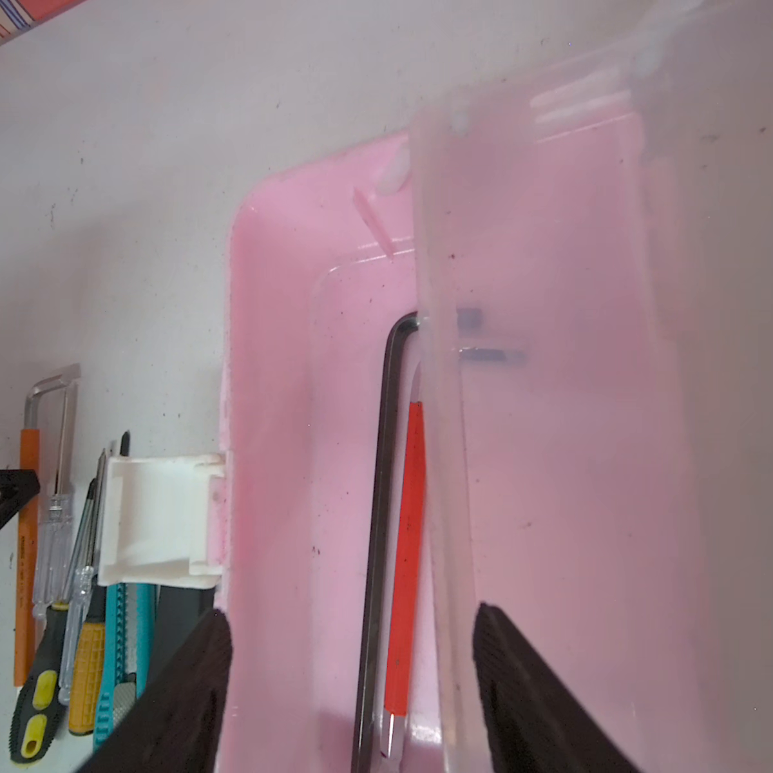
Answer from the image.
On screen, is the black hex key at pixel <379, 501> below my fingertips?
No
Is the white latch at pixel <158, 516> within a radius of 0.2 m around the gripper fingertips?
Yes
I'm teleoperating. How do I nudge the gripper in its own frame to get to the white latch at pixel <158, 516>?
0.078 m to the left, then 0.043 m down, then 0.081 m forward
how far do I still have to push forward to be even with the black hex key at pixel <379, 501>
0.102 m
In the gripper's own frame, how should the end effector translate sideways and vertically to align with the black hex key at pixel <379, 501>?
0.019 m to the right, then 0.054 m down
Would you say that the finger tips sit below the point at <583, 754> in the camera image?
No
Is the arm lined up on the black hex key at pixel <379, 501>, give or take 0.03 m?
No
